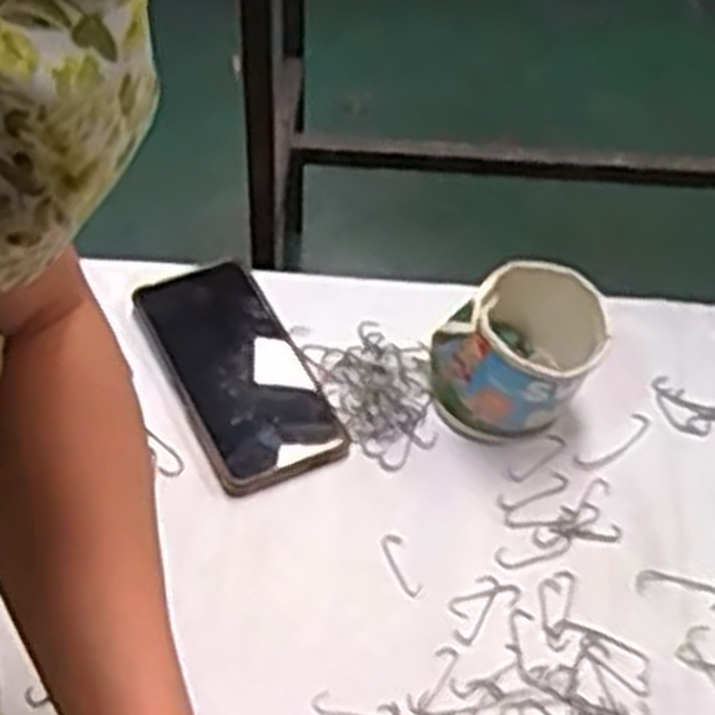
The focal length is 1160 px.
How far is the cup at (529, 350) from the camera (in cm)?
66.8
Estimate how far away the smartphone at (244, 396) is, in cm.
71.5
